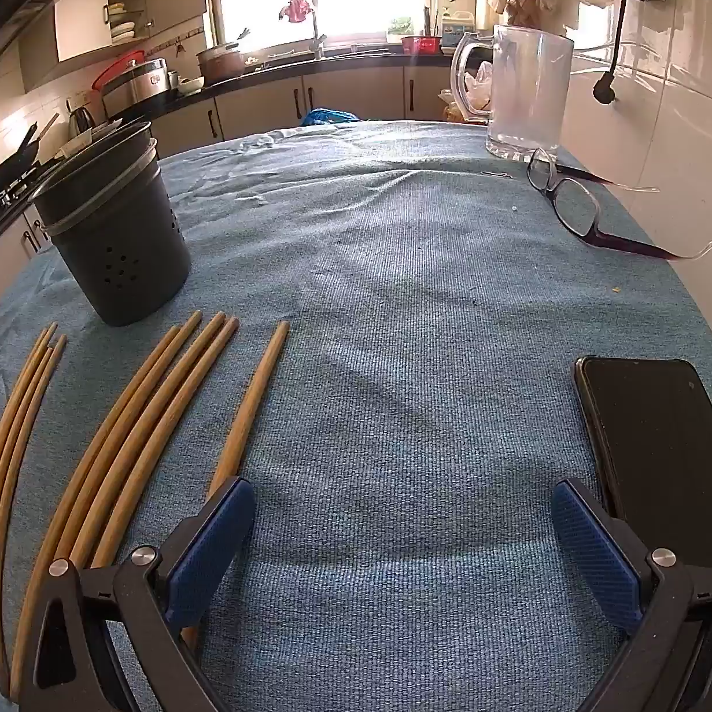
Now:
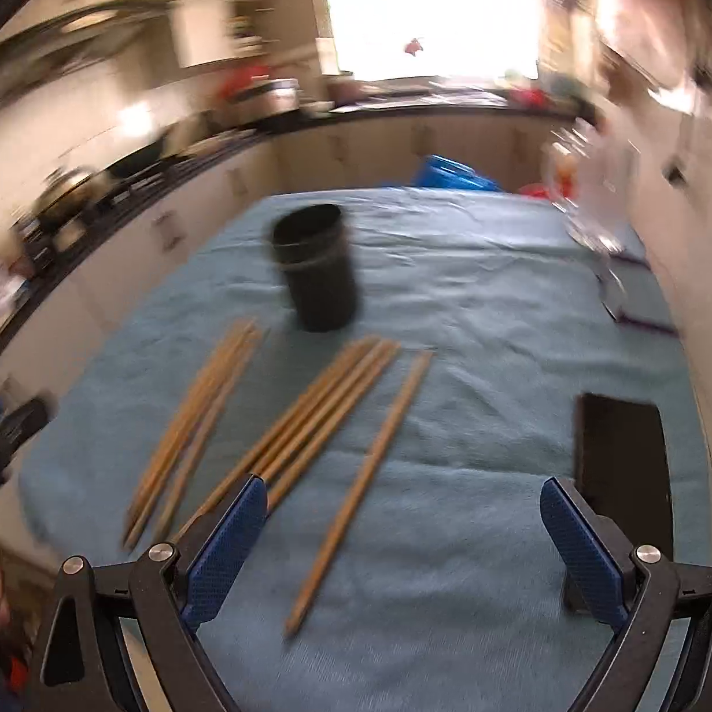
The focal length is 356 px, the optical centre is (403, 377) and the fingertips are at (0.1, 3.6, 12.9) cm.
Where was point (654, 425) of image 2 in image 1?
[697, 394]
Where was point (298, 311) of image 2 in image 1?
[89, 297]
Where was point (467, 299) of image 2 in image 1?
[348, 233]
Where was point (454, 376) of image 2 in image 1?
[333, 362]
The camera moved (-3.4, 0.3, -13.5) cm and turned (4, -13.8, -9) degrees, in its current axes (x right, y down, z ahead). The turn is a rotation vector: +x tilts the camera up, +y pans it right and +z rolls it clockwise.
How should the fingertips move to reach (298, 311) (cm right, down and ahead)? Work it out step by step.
In image 1: (89, 297)
Lens distortion: too large to triangulate
Depth: about 31.8 cm
Right of the camera: about -9.8 cm
Down from the camera: about -6.2 cm
Offset = (right, down, depth) - fingertips = (-9.8, -6.2, 31.8) - (0.1, 3.6, 12.9) = (-9.9, -9.8, 18.9) cm
Is that point where the fingertips would close? no
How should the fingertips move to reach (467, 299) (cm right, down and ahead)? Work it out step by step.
In image 1: (348, 233)
Lens distortion: too large to triangulate
Depth: about 34.1 cm
Right of the camera: about 6.2 cm
Down from the camera: about -7.7 cm
Offset = (right, down, depth) - fingertips = (6.2, -7.7, 34.1) - (0.1, 3.6, 12.9) = (6.1, -11.3, 21.2) cm
Is that point where the fingertips would close? no
